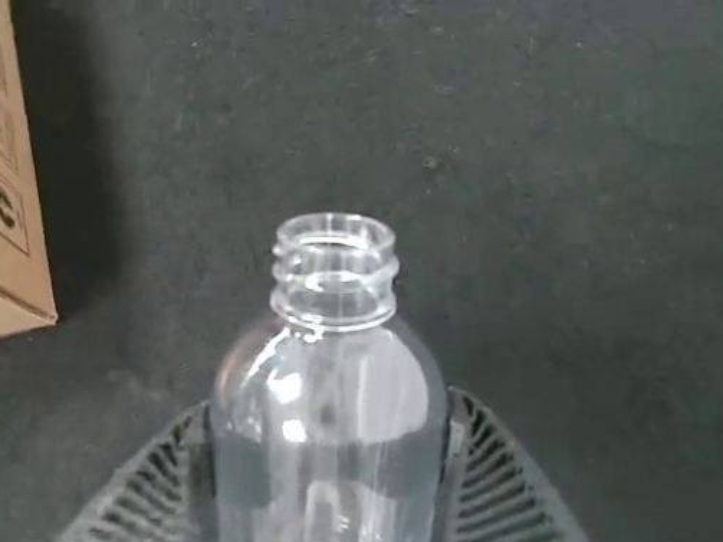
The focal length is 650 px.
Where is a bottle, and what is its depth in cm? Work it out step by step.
Location: (331, 403)
Opposite edges: (214, 451), (441, 451)
Size in the image = 441 - 214 = 227 px
Actual size: about 4.1 cm
Distance from the camera = focal length * actual size / size in the image = 650 * 4.1 / 227 = 11.7 cm
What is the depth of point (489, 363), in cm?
21.7
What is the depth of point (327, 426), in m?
0.111
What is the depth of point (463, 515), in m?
0.099
